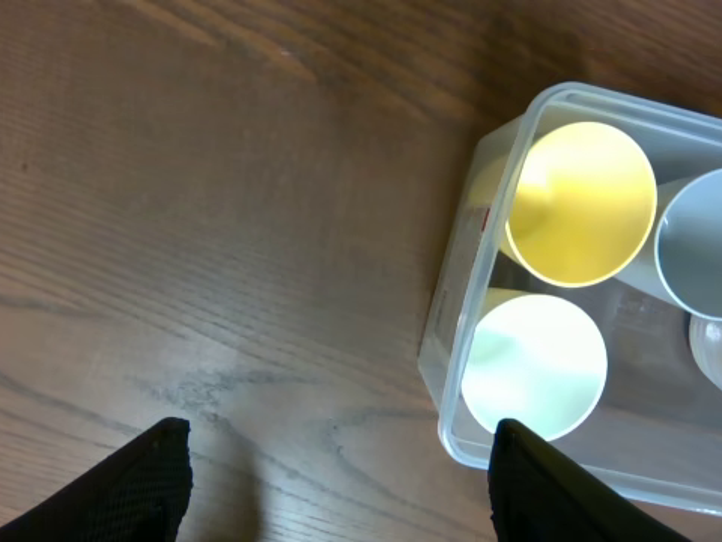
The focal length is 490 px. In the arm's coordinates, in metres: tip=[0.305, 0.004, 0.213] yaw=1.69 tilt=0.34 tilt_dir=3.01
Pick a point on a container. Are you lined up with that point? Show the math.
Container: at (668, 441)
Where the gripper would land: (302, 279)
Gap right in the picture ≈ 0.267 m
Gap up in the picture ≈ -0.121 m
Picture right, in the arm's axes = (cos(yaw), sin(yaw)) = (cos(1.69), sin(1.69)) = (-0.119, 0.993)
Picture up, in the arm's axes = (-sin(yaw), cos(yaw)) = (-0.993, -0.119)
Move = gap right × picture right + gap up × picture up = 0.267 × (-0.119, 0.993) + (-0.121) × (-0.993, -0.119) = (0.088, 0.280) m
Goal = tip + move = (0.305, 0.004) + (0.088, 0.280) = (0.393, 0.284) m
Length of the move = √(0.088² + 0.280²) = 0.294 m
Lined up (within 0.02 m)? 0.294 ≥ 0.02, so no
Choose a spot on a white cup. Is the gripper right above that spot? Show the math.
White cup: at (718, 262)
Where the gripper would land: (302, 279)
Gap right in the picture ≈ 0.231 m
Gap up in the picture ≈ 0.018 m
Picture right, in the arm's axes = (cos(yaw), sin(yaw)) = (cos(1.69), sin(1.69)) = (-0.119, 0.993)
Picture up, in the arm's axes = (-sin(yaw), cos(yaw)) = (-0.993, -0.119)
Move = gap right × picture right + gap up × picture up = 0.231 × (-0.119, 0.993) + 0.018 × (-0.993, -0.119) = (-0.045, 0.227) m
Goal = tip + move = (0.305, 0.004) + (-0.045, 0.227) = (0.260, 0.231) m
Length of the move = √((-0.045)² + 0.227²) = 0.231 m
Lined up (within 0.02 m)? 0.231 ≥ 0.02, so no
